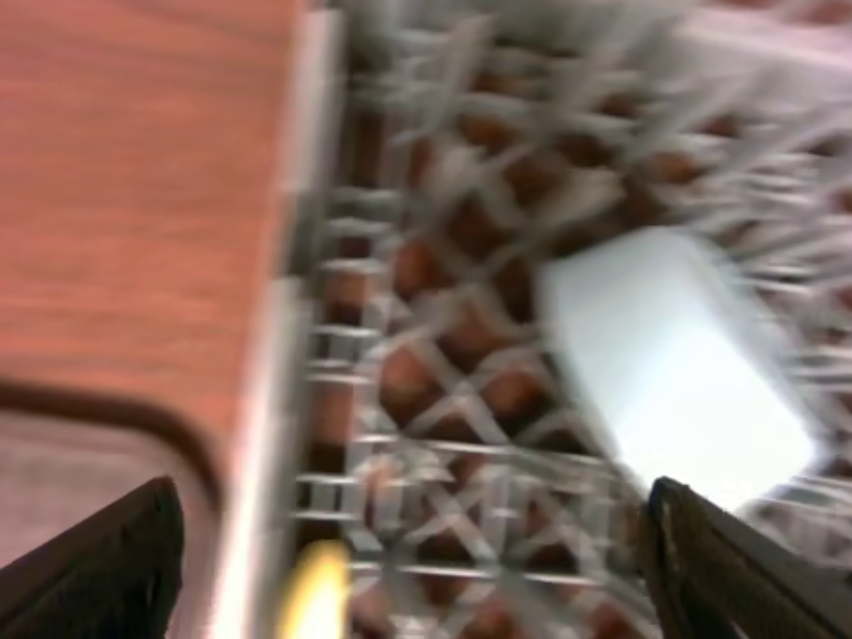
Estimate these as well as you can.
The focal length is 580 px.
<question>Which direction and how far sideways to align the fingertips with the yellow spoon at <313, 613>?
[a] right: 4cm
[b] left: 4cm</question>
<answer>[b] left: 4cm</answer>
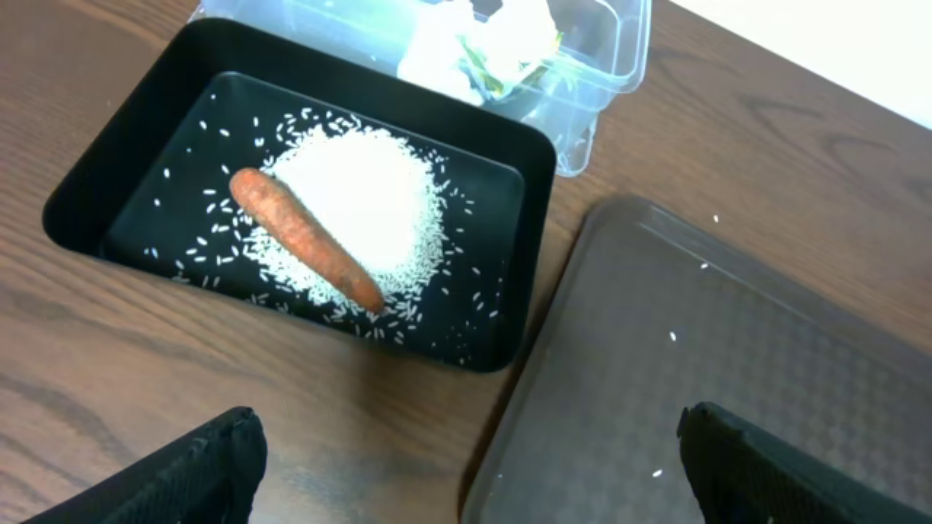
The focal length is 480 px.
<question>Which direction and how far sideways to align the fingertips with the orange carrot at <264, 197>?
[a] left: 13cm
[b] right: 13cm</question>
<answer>[a] left: 13cm</answer>
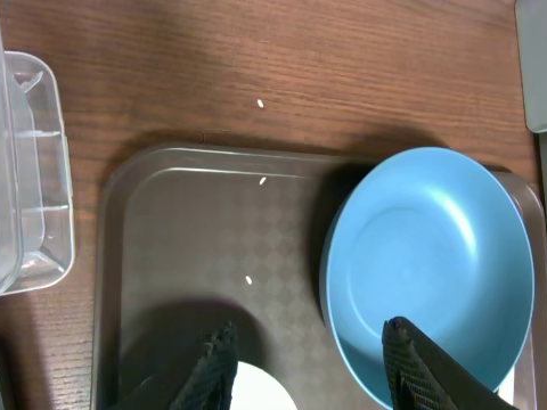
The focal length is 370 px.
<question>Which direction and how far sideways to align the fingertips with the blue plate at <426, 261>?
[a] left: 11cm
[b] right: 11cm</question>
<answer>[b] right: 11cm</answer>
